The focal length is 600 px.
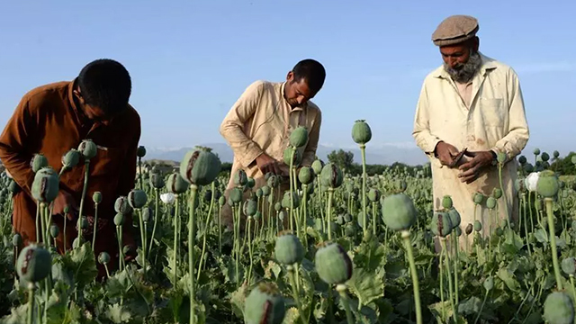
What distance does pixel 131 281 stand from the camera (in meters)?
2.13

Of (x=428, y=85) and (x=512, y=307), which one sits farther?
(x=428, y=85)

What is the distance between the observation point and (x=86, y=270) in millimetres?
2230

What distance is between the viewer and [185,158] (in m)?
1.49

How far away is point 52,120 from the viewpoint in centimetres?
337

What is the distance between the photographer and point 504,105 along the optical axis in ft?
14.4

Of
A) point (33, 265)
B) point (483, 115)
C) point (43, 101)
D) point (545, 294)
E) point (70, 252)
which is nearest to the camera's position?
point (33, 265)

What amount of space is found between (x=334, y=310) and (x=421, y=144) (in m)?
2.77

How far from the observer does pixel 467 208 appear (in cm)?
451

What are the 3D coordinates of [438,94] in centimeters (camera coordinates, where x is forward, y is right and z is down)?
(457, 116, -52)

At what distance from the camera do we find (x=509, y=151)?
4199mm

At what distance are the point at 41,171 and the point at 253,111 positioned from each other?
10.5 ft

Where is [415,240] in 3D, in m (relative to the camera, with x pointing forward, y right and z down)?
(3.65, 0.78, 0.48)

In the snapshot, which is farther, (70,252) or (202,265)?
(202,265)

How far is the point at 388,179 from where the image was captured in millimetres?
9016

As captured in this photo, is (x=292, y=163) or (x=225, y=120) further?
(x=225, y=120)

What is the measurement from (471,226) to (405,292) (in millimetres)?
1738

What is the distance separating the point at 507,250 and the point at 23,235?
2.81 meters

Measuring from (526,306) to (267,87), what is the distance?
282 cm

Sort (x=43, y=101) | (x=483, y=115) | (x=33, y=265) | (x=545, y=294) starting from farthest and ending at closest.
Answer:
(x=483, y=115) → (x=43, y=101) → (x=545, y=294) → (x=33, y=265)

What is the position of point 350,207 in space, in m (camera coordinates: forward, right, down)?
(4.09, 0.43, 0.31)

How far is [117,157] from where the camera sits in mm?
3701

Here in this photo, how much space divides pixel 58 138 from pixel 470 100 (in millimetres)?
2880
